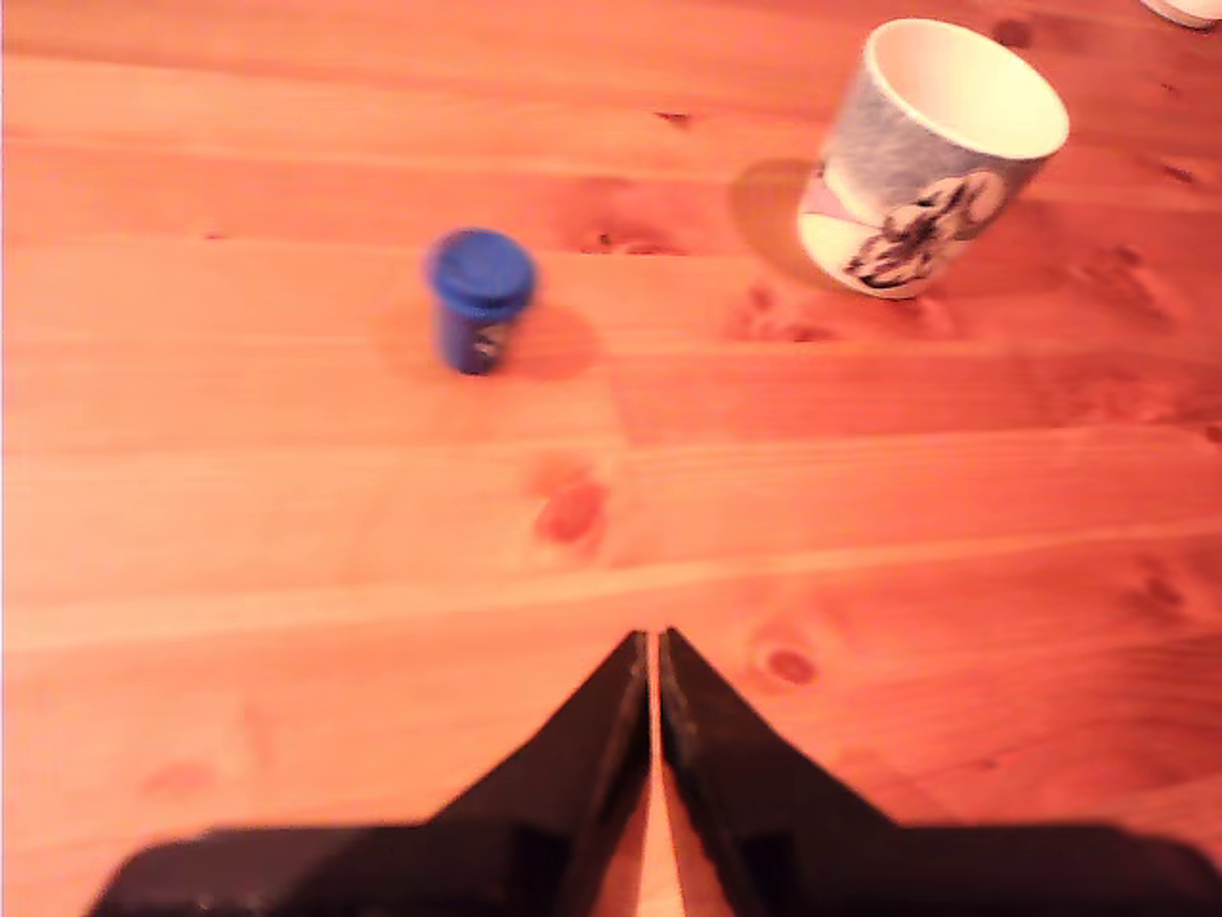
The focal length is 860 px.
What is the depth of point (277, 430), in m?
0.272
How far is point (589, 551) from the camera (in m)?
0.276
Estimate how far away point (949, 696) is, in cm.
28.0
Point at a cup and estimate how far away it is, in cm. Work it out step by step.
Location: (884, 211)
Edges: (846, 95), (989, 224)
Size in the image = sqrt((989 - 846)^2 + (224 - 95)^2) = 193 px
True size ≈ 7.5 cm
Depth = focal length * true size / size in the image = 860 * 7.5 / 193 = 33.4 cm
